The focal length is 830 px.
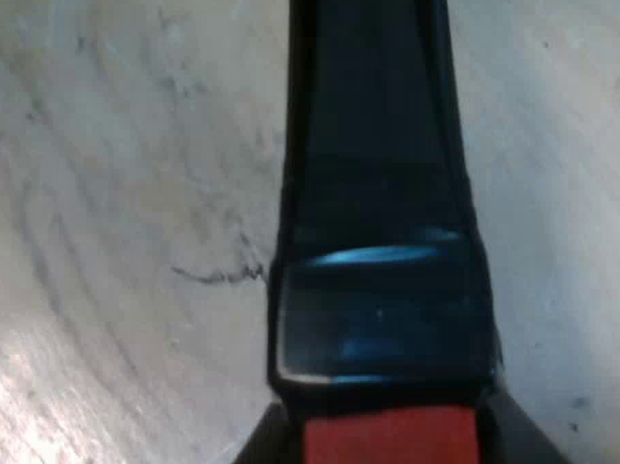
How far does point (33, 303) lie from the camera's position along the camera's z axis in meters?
0.180

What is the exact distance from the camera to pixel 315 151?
9.7 cm

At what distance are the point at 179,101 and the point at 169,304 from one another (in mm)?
47

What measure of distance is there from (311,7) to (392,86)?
16 millimetres

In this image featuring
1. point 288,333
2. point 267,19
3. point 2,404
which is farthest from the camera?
point 267,19

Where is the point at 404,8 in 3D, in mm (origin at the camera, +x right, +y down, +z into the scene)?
(12, -28, 104)

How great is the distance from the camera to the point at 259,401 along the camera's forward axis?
0.170m

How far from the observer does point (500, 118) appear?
186 mm

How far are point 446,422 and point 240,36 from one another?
132mm

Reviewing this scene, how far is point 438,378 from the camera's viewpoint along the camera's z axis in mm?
86

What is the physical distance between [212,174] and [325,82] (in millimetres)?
89

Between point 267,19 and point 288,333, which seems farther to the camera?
point 267,19

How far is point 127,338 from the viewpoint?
0.176 m

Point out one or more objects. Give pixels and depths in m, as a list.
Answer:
- handle [374, 192]: 0.094 m

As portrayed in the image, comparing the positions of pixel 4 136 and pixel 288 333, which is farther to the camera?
pixel 4 136

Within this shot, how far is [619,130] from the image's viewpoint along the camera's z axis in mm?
183

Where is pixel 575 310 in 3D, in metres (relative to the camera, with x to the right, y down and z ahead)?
(0.055, 0.016, 0.171)

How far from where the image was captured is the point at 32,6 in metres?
0.204
